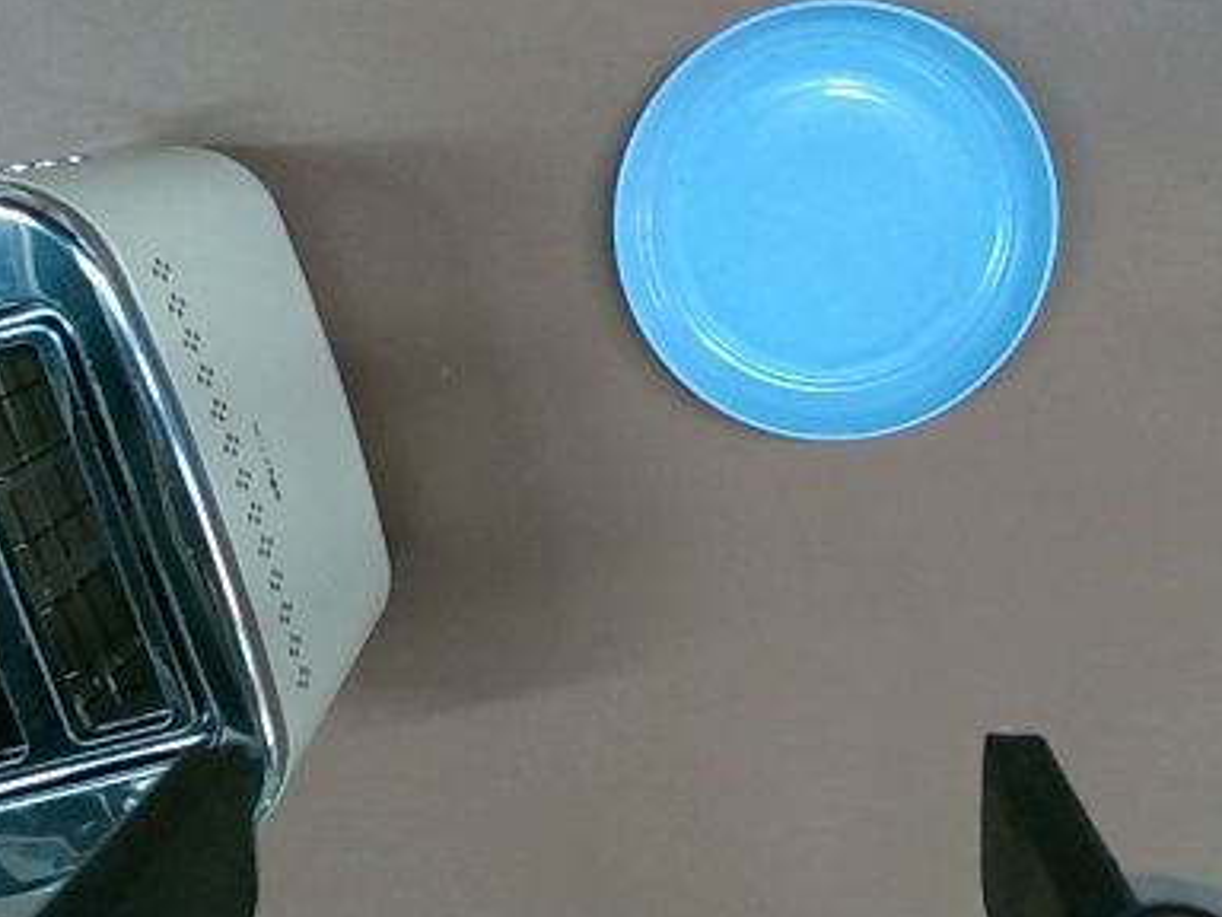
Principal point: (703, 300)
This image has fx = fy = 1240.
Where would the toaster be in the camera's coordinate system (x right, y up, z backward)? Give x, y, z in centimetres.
[-19.4, -1.2, -39.3]
